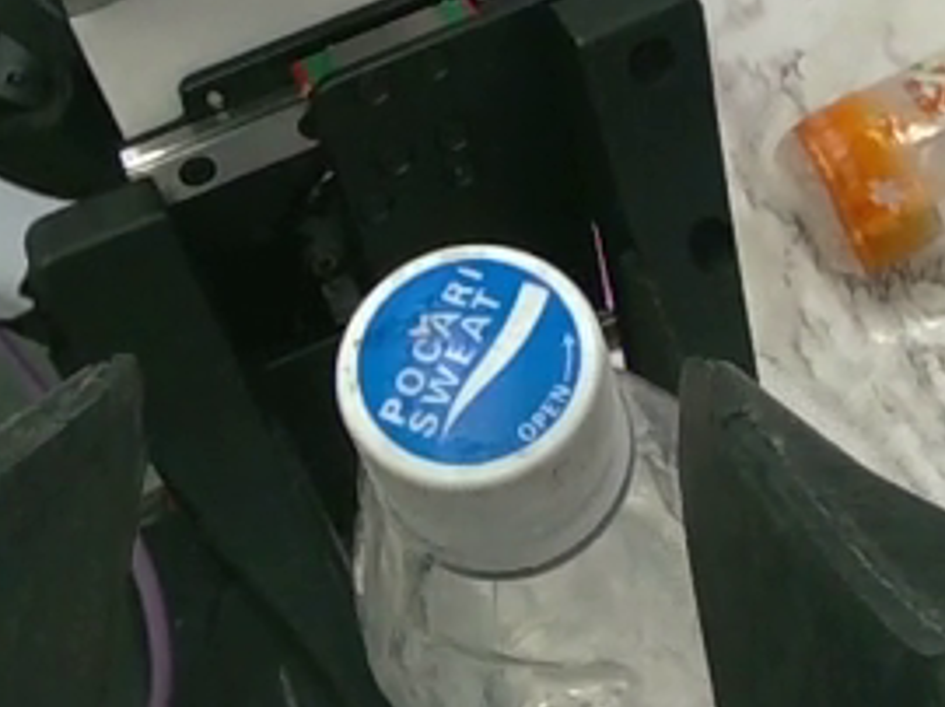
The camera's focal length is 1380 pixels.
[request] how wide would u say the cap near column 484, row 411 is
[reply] 28 millimetres
